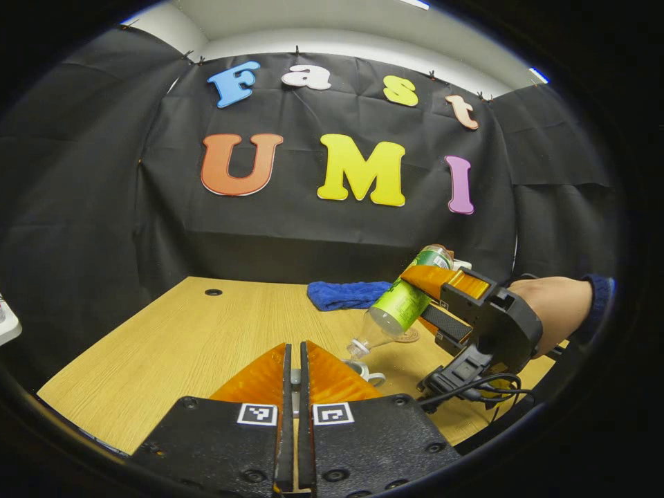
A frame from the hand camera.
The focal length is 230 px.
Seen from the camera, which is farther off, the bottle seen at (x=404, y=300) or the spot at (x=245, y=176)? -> spot at (x=245, y=176)
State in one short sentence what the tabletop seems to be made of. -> It seems to be made of light-coloured wood or a wood-look laminate.
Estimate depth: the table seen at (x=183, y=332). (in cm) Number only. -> 31
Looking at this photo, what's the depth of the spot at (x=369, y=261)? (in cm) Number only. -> 78
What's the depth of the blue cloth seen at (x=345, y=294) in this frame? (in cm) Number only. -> 61
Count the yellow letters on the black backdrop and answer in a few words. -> Two yellow letters
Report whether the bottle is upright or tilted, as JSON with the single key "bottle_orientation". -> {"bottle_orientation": "tilted"}
